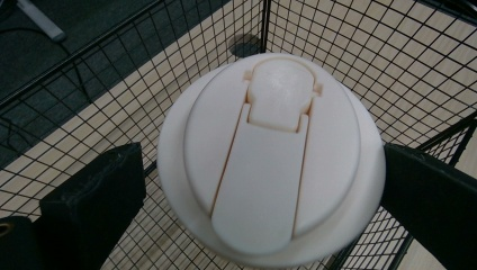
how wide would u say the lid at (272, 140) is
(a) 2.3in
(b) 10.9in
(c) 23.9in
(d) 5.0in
(a) 2.3in
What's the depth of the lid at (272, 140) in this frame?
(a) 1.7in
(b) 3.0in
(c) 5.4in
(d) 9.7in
(b) 3.0in
